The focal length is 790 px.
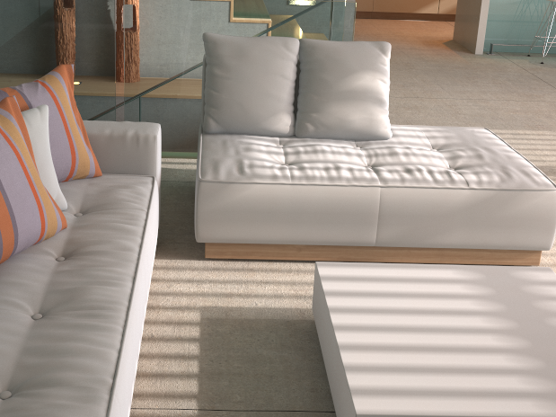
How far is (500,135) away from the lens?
5.57m

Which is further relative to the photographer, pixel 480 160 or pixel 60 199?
pixel 480 160

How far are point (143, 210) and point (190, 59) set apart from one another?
68.7 inches

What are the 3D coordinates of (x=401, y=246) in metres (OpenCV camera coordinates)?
(0.54, 0.16, 3.56)

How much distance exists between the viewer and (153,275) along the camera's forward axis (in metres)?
3.40

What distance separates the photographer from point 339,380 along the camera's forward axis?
8.15ft

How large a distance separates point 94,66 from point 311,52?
4.46 feet

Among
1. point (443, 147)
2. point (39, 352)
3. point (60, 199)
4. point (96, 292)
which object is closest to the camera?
point (39, 352)

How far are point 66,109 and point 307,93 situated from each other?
1.29 m

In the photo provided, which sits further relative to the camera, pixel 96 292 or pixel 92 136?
pixel 92 136

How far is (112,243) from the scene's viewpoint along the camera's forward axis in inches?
107

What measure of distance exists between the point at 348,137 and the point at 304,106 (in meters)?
0.28

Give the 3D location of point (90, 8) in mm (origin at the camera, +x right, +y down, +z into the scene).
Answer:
(-1066, -1132, 4377)

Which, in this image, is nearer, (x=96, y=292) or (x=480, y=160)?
(x=96, y=292)

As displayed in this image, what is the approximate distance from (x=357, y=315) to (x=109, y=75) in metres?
2.48

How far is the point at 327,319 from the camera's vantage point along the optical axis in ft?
8.99

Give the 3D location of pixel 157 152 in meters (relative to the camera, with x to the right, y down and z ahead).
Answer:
(-0.52, -0.24, 3.37)

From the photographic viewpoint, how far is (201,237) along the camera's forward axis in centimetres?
346

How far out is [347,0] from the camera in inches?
310

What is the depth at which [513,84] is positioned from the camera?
7.04 m

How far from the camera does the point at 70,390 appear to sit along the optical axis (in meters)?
1.99

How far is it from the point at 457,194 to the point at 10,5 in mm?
2669

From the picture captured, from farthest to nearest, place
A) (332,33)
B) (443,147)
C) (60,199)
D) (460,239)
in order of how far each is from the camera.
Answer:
(332,33), (443,147), (460,239), (60,199)
